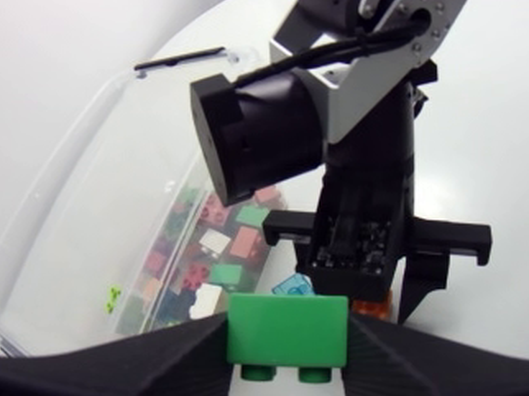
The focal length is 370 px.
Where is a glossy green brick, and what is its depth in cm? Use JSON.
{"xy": [288, 331], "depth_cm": 9.4}
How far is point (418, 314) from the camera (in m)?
0.301
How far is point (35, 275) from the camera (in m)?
0.277
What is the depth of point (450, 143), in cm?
39.0
